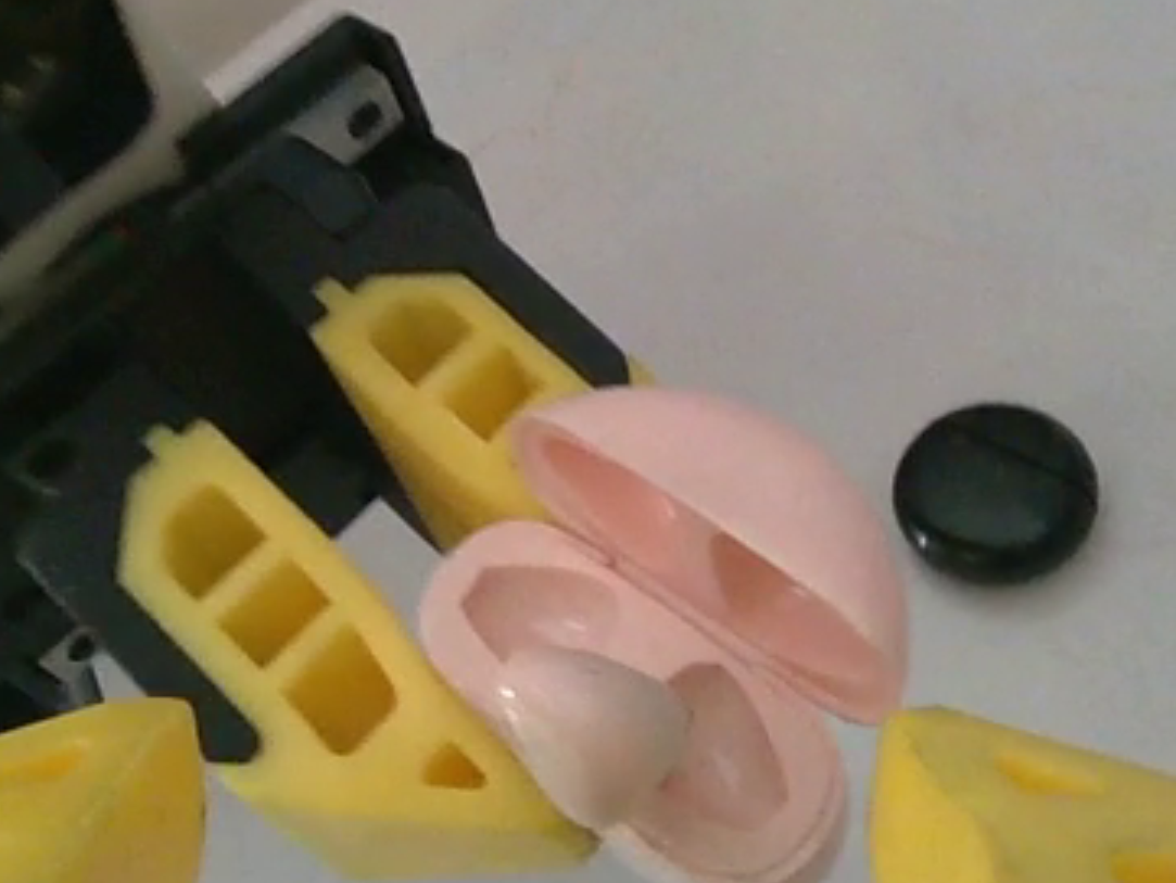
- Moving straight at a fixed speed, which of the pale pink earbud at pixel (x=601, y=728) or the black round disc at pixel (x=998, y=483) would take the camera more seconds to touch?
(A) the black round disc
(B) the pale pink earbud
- A
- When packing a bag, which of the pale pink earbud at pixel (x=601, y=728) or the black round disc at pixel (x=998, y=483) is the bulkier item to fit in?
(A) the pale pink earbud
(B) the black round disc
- B
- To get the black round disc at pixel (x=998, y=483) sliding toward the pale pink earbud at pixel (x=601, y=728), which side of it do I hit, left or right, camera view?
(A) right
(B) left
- A
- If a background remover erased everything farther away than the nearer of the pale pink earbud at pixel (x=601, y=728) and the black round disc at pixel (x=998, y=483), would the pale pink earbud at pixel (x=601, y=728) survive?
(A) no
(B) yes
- B
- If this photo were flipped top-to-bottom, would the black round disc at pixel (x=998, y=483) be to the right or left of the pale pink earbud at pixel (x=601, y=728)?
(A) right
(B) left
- A
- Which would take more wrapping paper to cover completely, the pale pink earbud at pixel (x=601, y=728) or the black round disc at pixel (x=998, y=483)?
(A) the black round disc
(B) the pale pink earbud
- A
